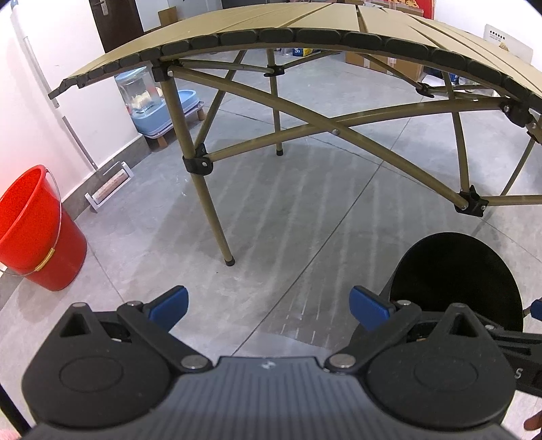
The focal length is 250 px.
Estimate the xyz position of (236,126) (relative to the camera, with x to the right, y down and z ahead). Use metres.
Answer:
(-0.137, -0.416, 0.989)

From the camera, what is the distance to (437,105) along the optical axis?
19.3 cm

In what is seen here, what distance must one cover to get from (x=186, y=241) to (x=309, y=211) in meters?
0.342

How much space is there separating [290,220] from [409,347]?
1.999 ft

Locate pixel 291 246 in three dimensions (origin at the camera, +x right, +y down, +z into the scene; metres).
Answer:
(0.054, 0.050, 0.621)

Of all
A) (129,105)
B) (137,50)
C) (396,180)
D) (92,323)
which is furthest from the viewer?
(129,105)

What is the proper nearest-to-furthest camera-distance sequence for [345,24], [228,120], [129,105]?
1. [345,24]
2. [129,105]
3. [228,120]

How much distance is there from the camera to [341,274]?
1.842ft

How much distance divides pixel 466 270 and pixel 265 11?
0.501m

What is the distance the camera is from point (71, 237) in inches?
23.45

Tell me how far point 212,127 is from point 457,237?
99.0cm

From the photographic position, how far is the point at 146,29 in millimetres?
2165

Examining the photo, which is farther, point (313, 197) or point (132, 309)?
point (313, 197)

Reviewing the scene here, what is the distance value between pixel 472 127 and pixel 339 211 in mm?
1000

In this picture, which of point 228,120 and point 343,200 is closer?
point 343,200

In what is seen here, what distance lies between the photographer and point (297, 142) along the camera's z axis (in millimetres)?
874

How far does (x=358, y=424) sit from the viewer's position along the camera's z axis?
0.037 meters

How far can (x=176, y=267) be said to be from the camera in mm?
615

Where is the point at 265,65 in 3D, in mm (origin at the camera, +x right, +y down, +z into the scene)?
(-31, -1097, 1484)

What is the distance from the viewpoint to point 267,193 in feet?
2.415

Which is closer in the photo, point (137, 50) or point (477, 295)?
point (137, 50)

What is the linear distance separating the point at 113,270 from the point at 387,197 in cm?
82.5

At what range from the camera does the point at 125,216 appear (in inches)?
29.43
